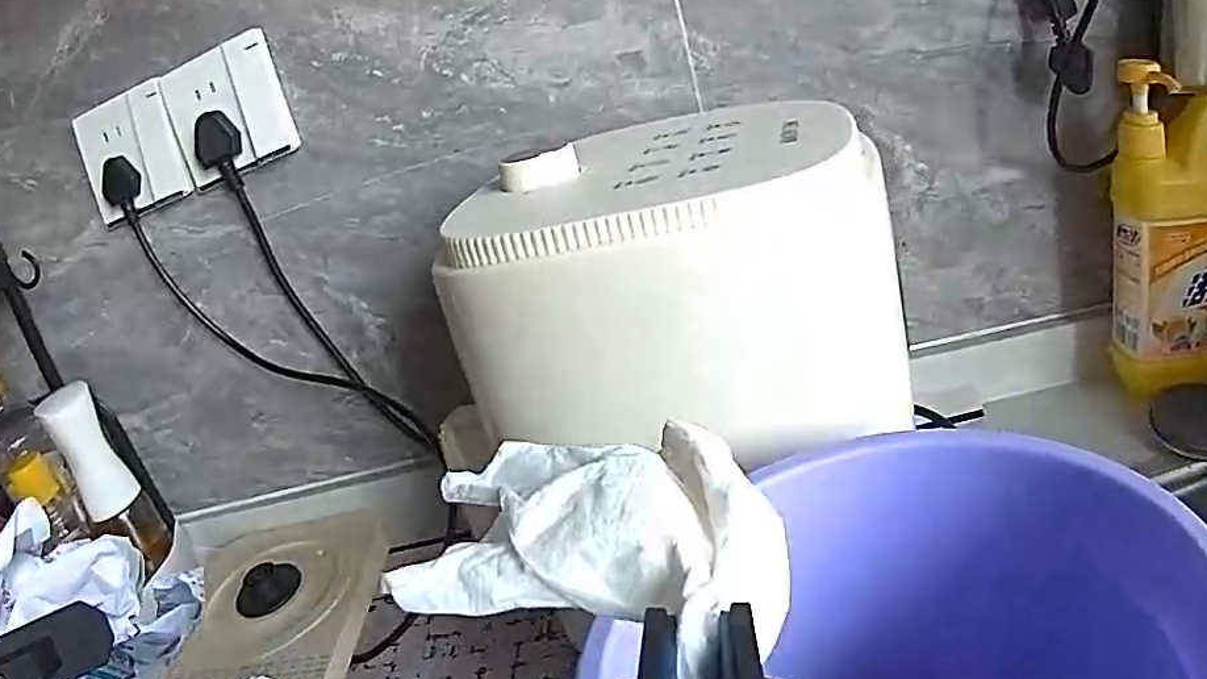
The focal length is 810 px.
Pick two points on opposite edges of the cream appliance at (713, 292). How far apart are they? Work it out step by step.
Actual span ≈ 18.7 cm
Endpoints: (452, 336), (894, 262)
Span in the image = √((894 − 452)² + (336 − 262)²) = 448 px
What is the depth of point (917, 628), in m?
0.309
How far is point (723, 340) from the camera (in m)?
0.303
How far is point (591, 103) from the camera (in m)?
0.477
